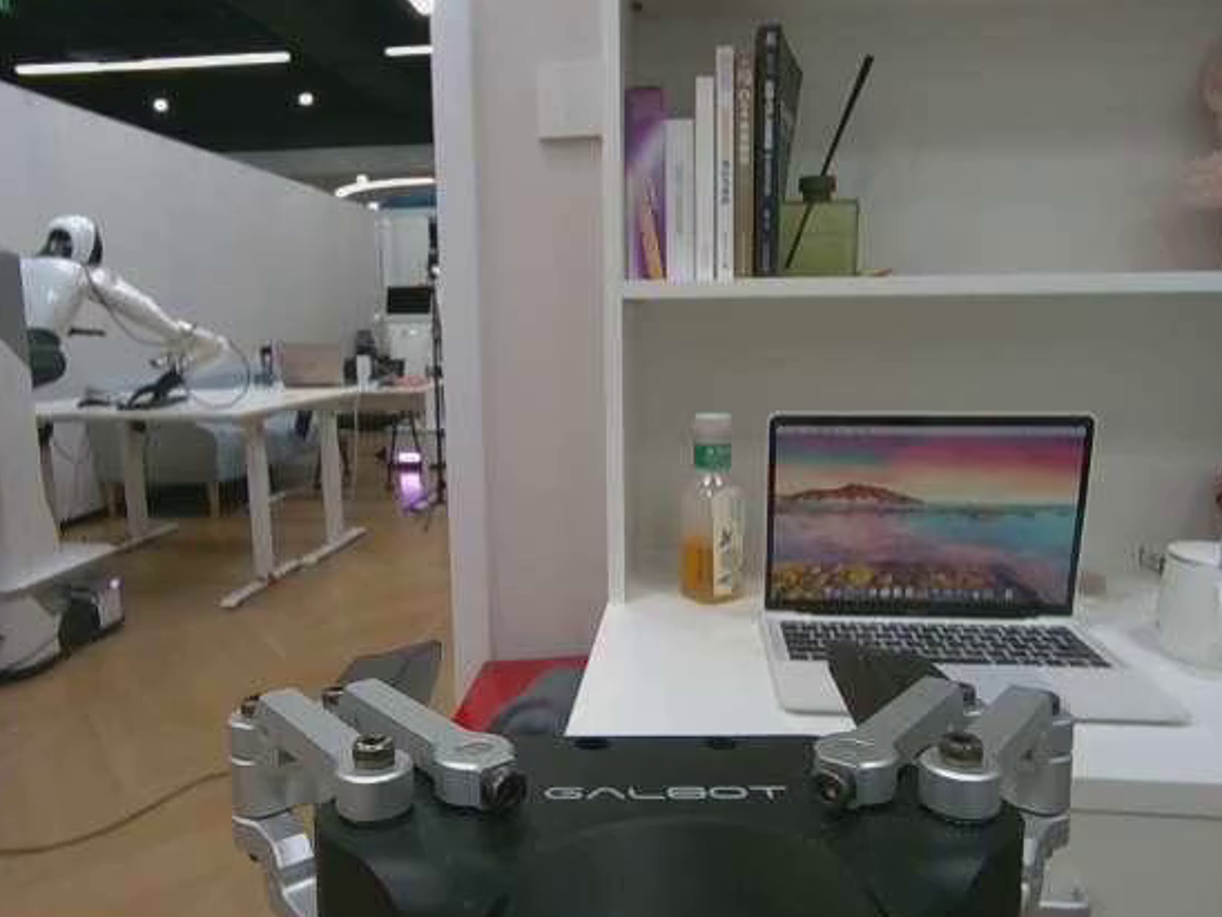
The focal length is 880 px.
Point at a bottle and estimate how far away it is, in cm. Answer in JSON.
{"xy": [710, 500], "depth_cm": 92.7}
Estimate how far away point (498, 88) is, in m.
1.12
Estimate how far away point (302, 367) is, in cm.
482.7
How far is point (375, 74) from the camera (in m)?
6.17
